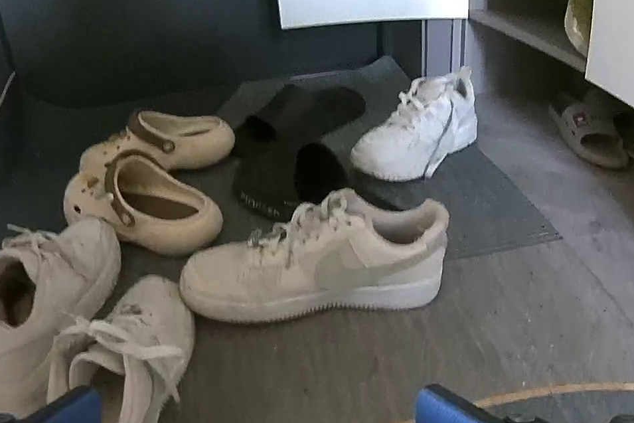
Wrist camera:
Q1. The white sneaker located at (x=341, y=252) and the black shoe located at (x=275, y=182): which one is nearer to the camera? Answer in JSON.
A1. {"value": "white sneaker"}

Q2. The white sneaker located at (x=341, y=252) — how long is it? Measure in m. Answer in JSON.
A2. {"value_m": 0.250}

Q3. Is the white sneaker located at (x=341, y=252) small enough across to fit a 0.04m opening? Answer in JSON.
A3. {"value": false}

